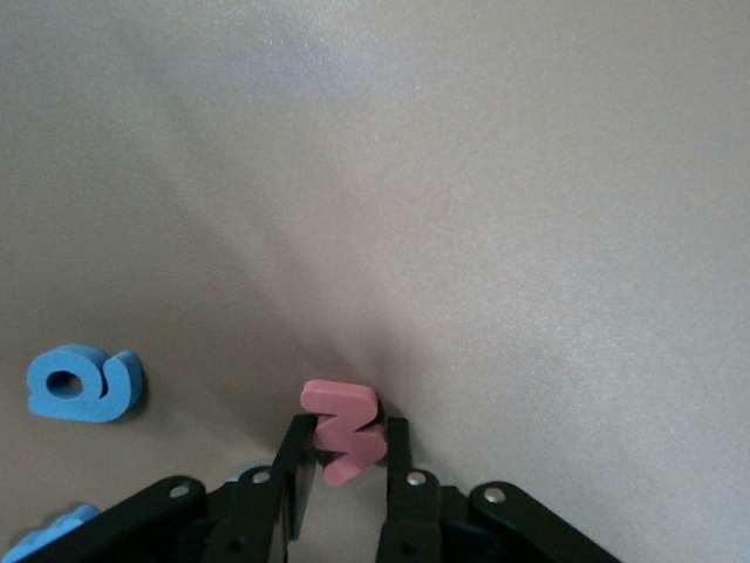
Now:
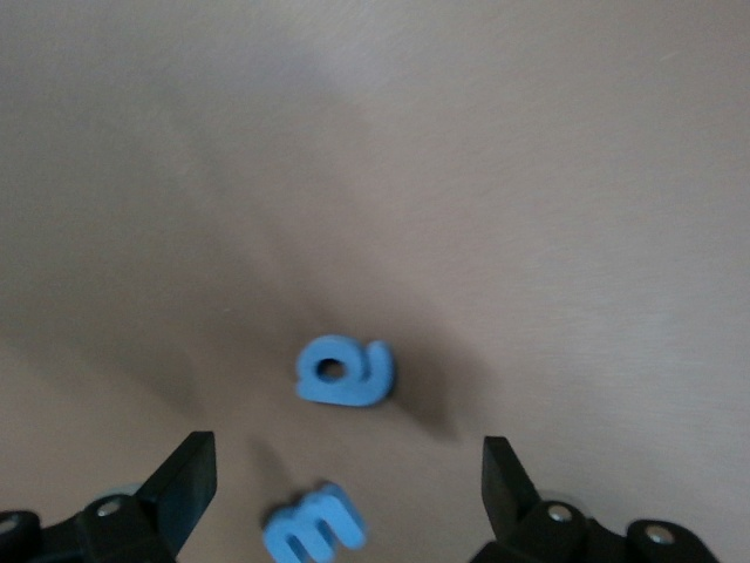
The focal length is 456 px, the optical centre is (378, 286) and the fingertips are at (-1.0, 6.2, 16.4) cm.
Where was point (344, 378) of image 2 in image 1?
[81, 392]
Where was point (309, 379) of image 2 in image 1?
[42, 393]
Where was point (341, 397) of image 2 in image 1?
[78, 413]
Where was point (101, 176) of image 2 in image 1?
out of view
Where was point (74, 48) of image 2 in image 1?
out of view
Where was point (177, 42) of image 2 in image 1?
out of view
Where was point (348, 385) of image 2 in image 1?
[85, 400]
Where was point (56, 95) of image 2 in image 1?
out of view
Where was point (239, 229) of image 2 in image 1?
out of view
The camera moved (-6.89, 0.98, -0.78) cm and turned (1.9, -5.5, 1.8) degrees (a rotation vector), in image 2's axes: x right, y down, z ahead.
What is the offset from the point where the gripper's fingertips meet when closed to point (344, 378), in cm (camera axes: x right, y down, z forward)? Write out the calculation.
Same point in image 1: (81, 392)
Lens distortion: small
Corrected for the turn = (81, 392) rotated by (-1.9, 5.5, -1.8) degrees = (141, 410)
Shift in x = 141 - 344 = -203 px
Pixels from centre = 141 - 378 = -237 px
Depth = (focal length * move right - pixels from centre * move ahead) / shift = (456 * (-6.89) - (-237) * (-0.78)) / (-203) = (-3141.84 - 184.86) / (-203) = -3326.7 / (-203) = 16.4 cm
Right of the camera = (x - centre x) * depth / focal length = (344 - 378) * 16.4 / 456 = -1.2 cm
Down from the camera = (y - centre y) * depth / focal length = (378 - 286) * 16.4 / 456 = 3.3 cm
From the fingertips = (right, down, depth) - fingertips = (-1.2, 3.3, 16.4) - (-1.0, 6.2, 16.4) = (-0.2, -2.9, 0.0) cm
Between the fingers? no
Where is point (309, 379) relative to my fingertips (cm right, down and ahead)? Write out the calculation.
Same point in image 1: (42, 393)
Lens distortion: small
Corrected for the turn = (42, 393) rotated by (-1.9, 5.5, -1.8) degrees = (106, 411)
Shift in x = 106 - 309 = -203 px
Pixels from centre = 106 - 378 = -272 px
Depth = (focal length * move right - pixels from centre * move ahead) / shift = (456 * (-6.89) - (-272) * (-0.78)) / (-203) = (-3141.84 - 212.16) / (-203) = -3354 / (-203) = 16.5 cm
Right of the camera = (x - centre x) * depth / focal length = (309 - 378) * 16.5 / 456 = -2.5 cm
Down from the camera = (y - centre y) * depth / focal length = (379 - 286) * 16.5 / 456 = 3.4 cm
From the fingertips = (right, down, depth) - fingertips = (-2.5, 3.4, 16.5) - (-1.0, 6.2, 16.4) = (-1.5, -2.8, 0.1) cm
Between the fingers? no
